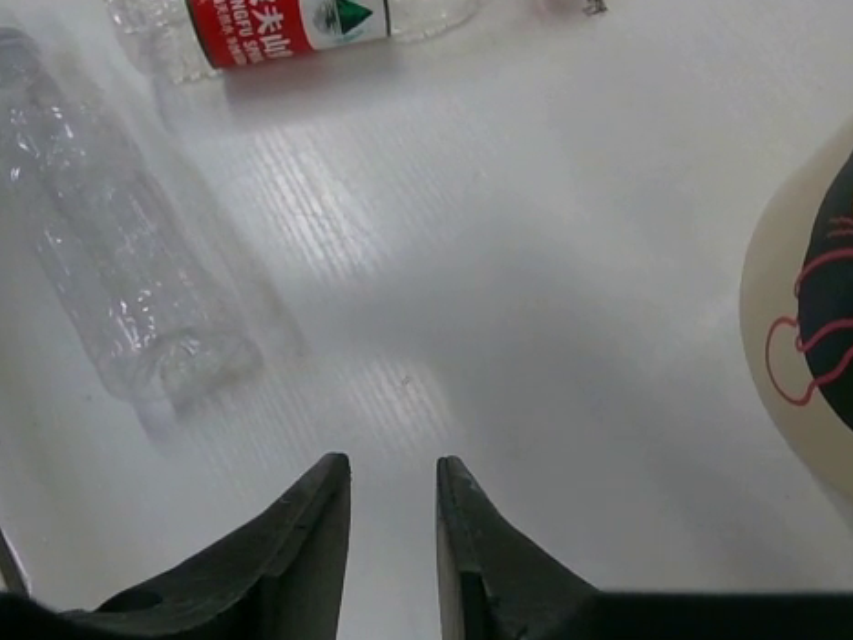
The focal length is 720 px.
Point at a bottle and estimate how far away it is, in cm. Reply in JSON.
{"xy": [159, 331], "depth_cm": 34.3}
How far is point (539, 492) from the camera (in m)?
0.322
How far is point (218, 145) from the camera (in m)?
0.363
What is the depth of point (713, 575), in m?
0.311
